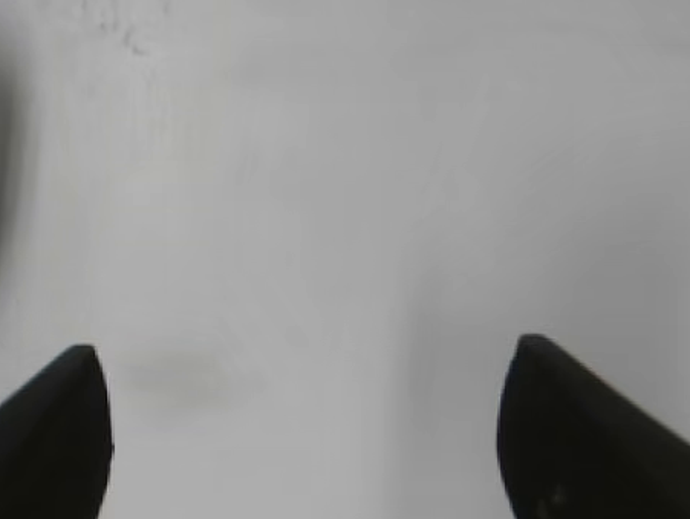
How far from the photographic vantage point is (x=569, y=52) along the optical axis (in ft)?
1.122

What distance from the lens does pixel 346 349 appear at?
0.347 meters

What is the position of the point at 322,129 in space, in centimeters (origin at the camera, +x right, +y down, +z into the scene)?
(-1.1, -6.0, 34.3)

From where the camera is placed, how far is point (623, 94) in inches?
13.50

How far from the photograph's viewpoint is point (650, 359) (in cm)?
34.7

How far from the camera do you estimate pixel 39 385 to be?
0.101m

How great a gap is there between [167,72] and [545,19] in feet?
0.568

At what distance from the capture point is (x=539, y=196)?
1.131ft

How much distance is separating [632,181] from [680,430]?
0.375ft

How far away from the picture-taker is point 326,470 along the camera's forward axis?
34.9cm

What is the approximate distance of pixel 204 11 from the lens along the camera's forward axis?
0.341m

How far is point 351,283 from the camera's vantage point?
346mm

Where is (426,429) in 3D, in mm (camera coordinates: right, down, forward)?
(37, 78, 348)

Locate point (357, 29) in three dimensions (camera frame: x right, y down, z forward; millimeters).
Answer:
(6, -105, 342)

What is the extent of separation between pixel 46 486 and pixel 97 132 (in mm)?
276

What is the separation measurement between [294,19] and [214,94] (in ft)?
0.164

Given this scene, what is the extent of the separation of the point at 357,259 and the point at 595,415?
0.252 metres

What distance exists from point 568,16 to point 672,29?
0.046 m
